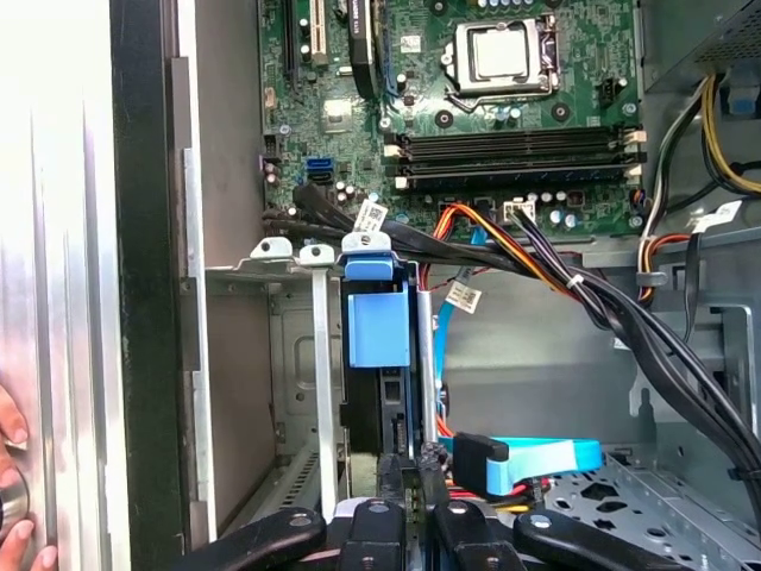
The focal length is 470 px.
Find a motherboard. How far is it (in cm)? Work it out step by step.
Position in the image: (410, 106)
Edges: (263, 118), (639, 118)
Apparent size = 639 − 263 = 376 px
Real size ≈ 24.5 cm
Depth = focal length × real size / apparent size = 470 × 24.5 / 376 = 30.6 cm
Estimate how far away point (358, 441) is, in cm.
17.3
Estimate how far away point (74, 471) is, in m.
0.34
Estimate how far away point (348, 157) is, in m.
0.31
